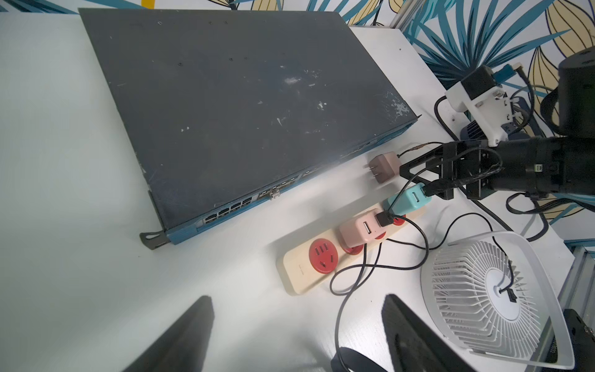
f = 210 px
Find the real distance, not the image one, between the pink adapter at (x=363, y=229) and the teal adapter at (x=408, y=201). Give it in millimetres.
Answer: 71 mm
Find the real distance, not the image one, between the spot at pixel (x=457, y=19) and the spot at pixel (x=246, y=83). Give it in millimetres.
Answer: 638 mm
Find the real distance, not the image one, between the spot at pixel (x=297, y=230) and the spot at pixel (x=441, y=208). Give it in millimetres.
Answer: 290 mm
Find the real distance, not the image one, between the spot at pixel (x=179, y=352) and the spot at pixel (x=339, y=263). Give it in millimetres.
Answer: 204 mm
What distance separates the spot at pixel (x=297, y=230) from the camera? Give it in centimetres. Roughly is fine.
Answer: 28 cm
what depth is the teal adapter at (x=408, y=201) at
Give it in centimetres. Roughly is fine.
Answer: 26 cm
